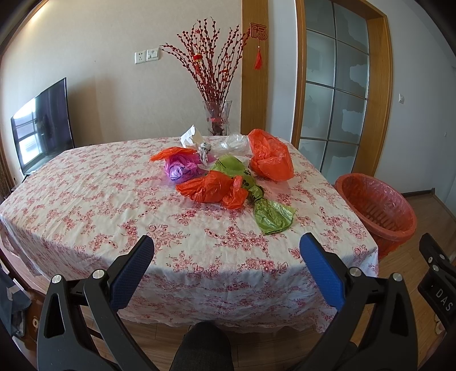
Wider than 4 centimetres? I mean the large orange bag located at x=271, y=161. Yes
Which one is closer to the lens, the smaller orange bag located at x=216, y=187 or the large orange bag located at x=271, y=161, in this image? The smaller orange bag
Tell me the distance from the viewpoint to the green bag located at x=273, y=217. 279 millimetres
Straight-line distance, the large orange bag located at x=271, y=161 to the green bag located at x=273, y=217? 118 millimetres
